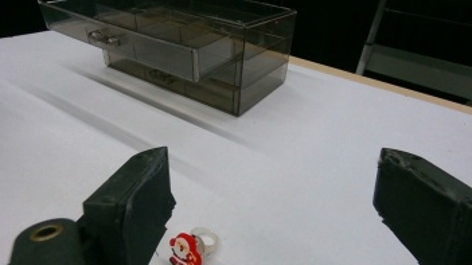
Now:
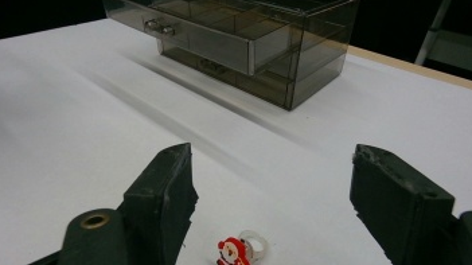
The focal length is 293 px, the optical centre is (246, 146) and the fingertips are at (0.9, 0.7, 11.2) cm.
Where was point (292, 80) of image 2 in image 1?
[238, 86]
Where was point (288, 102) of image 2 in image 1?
[235, 109]
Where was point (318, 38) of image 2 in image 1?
[259, 48]
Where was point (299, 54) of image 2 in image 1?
[242, 62]
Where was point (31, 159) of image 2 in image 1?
out of view
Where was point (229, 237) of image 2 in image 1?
[180, 233]
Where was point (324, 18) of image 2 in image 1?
[264, 30]
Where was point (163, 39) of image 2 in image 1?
[108, 50]
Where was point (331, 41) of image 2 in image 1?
[272, 51]
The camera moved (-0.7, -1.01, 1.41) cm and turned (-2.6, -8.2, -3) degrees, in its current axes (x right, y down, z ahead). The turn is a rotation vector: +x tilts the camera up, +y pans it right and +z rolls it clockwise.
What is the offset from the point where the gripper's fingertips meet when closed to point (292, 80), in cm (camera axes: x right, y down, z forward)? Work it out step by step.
Same point in image 1: (238, 86)
Lens distortion: small
With the camera's turn undone = (238, 86) rotated by (2.6, 8.2, 3) degrees = (284, 72)
Shift in x = 284 − 292 = -8 px, too small to triangulate
Estimated depth ≈ 30.5 cm
Right of the camera = (x − centre x) × depth / focal length = (292 − 246) × 30.5 / 293 = 4.8 cm
Down from the camera = (y − centre y) × depth / focal length = (80 − 146) × 30.5 / 293 = -6.9 cm
Offset = (right, down, depth) − fingertips = (4.8, -6.9, 30.5) − (0.9, 0.7, 11.2) = (3.9, -7.6, 19.3) cm
Would closing now pinch that exact spot? no
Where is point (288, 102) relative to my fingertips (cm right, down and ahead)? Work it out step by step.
Same point in image 1: (235, 109)
Lens distortion: small
With the camera's turn undone = (235, 109) rotated by (2.6, 8.2, 3) degrees = (279, 96)
Shift in x = 279 − 288 = -9 px, too small to triangulate
Estimated depth ≈ 32.4 cm
Right of the camera = (x − centre x) × depth / focal length = (288 − 246) × 32.4 / 293 = 4.6 cm
Down from the camera = (y − centre y) × depth / focal length = (102 − 146) × 32.4 / 293 = -4.9 cm
Offset = (right, down, depth) − fingertips = (4.6, -4.9, 32.4) − (0.9, 0.7, 11.2) = (3.7, -5.6, 21.2) cm
Would closing now pinch that exact spot? no
